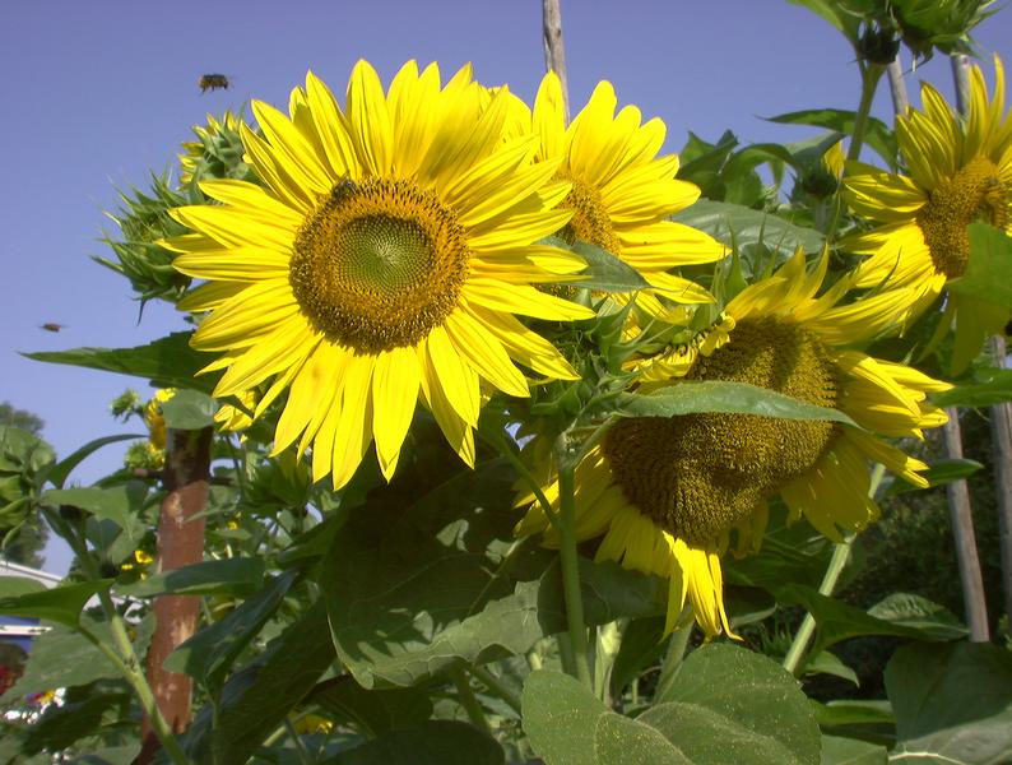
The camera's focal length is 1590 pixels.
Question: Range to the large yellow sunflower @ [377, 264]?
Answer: 39.2in

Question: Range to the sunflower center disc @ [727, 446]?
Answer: 38.1in

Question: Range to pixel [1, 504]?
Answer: 45.3in

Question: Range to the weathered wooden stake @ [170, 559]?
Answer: 53.8in

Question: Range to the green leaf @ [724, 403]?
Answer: 33.5in

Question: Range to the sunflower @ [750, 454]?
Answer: 38.3in

